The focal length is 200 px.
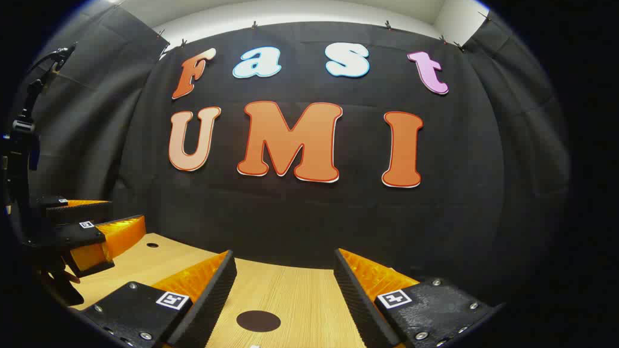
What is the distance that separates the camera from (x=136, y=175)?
77.6cm

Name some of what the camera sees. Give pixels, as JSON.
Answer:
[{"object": "dark round coaster", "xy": [257, 321]}]

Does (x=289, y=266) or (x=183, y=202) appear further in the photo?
(x=183, y=202)

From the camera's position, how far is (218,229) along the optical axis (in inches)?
28.56

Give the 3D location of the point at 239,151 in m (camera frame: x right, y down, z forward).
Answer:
(-0.282, -0.102, 0.737)

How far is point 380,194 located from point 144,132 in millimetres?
1289

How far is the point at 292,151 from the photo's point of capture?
2.325 ft

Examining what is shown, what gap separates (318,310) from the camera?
346 millimetres

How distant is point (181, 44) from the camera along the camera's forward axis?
0.85 m

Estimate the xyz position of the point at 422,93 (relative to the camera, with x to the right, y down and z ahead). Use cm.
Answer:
(50.6, -38.2, 66.1)

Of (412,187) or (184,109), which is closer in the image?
(412,187)

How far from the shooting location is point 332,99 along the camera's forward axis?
707 millimetres

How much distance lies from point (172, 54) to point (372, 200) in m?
1.61

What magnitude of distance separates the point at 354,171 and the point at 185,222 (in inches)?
30.99

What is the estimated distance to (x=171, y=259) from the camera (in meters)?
0.53

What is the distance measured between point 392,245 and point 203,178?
84.5 cm

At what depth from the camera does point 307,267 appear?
673 mm
